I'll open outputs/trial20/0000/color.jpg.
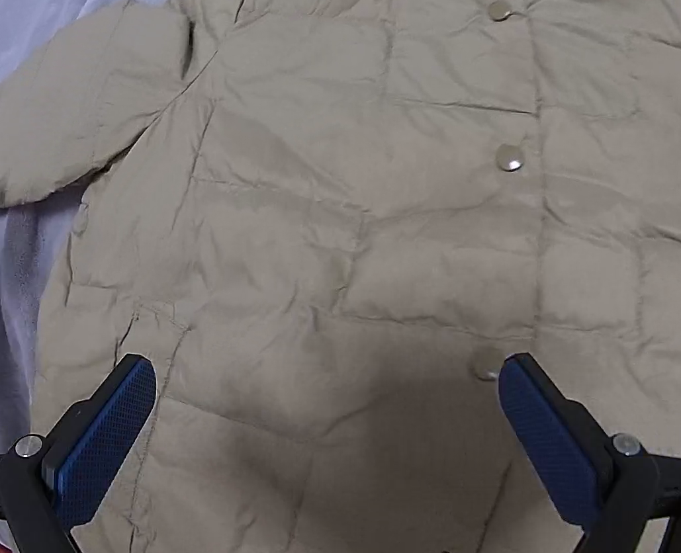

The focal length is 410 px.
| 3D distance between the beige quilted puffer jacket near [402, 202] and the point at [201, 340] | 13cm. |
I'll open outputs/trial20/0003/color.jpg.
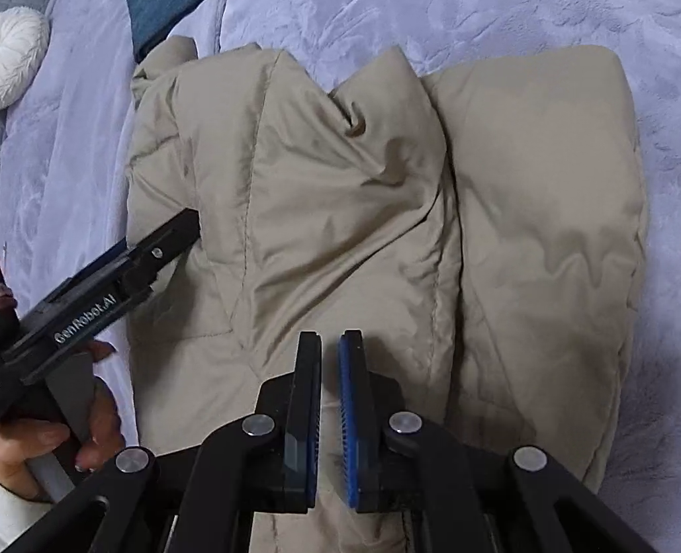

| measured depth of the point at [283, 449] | 8cm. |
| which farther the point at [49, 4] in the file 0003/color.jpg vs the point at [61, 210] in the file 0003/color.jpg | The point at [49, 4] in the file 0003/color.jpg. |
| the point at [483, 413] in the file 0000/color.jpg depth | 16cm. |
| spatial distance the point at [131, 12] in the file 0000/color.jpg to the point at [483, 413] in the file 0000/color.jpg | 36cm. |
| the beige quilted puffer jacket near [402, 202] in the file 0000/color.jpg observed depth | 20cm. |
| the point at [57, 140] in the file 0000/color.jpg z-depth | 23cm. |
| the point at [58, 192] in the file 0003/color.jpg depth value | 57cm. |
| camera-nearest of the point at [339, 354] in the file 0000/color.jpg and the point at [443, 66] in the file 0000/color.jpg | The point at [339, 354] in the file 0000/color.jpg. |
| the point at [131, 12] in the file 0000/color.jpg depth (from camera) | 24cm. |
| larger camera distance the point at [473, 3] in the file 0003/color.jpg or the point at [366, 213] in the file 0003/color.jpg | The point at [473, 3] in the file 0003/color.jpg. |
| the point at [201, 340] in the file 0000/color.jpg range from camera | 21cm. |
